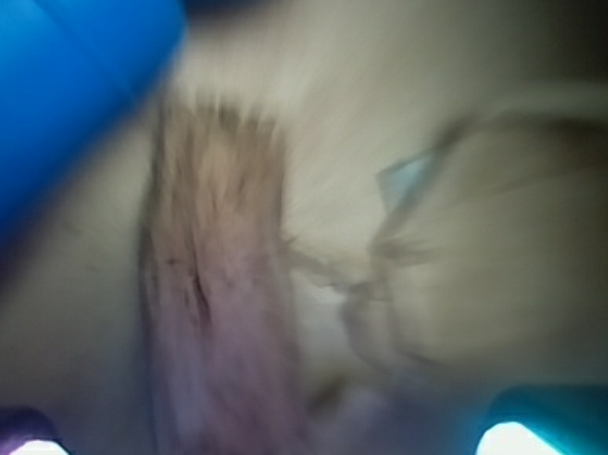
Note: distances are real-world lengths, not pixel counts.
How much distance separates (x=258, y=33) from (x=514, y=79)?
5.3 centimetres

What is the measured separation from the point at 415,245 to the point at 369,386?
0.029 metres

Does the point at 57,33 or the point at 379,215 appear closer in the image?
the point at 57,33

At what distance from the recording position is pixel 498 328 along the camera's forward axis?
107 millimetres

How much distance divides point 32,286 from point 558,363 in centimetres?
10.3

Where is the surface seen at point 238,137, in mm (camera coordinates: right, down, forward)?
(-11, -16, 90)

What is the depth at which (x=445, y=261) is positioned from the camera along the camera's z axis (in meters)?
0.105

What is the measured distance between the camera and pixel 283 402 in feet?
0.297

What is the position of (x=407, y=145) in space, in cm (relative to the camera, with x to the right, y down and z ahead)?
(2.0, -1.6, 10.3)

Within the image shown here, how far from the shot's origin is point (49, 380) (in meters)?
0.080

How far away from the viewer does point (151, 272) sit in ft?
0.277

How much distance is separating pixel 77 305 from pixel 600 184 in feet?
0.353

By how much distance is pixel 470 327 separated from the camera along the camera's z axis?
105mm

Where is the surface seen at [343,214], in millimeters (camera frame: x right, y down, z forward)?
(7, -3, 99)

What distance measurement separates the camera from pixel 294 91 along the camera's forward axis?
9.7 cm

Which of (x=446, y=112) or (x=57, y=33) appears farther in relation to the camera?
(x=446, y=112)

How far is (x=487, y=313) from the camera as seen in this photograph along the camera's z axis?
106 mm

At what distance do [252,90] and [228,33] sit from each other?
1.1 cm

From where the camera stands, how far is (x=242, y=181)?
3.53 inches
